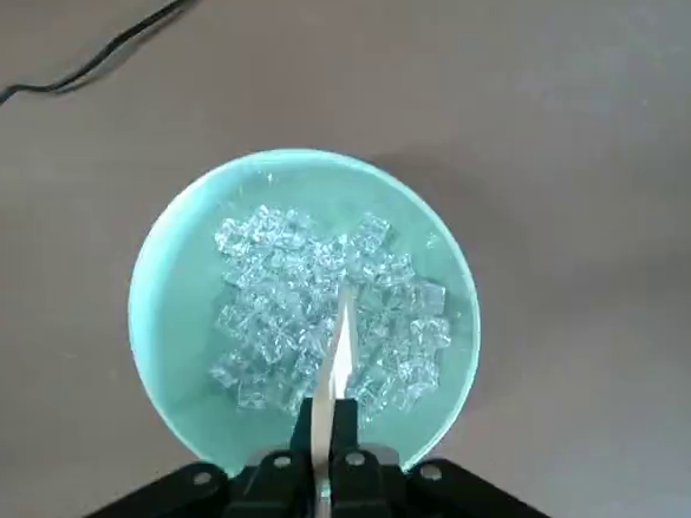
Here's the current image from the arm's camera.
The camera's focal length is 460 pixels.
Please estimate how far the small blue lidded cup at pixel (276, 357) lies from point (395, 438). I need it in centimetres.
I can't answer that: there isn't a small blue lidded cup in the photo.
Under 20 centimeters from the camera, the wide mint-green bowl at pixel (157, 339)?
no
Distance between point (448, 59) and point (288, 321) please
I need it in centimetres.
21.1 centimeters
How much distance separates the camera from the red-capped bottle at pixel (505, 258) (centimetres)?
I'd need a view that shows the red-capped bottle, and this one doesn't.
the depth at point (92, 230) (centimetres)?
36.7 centimeters
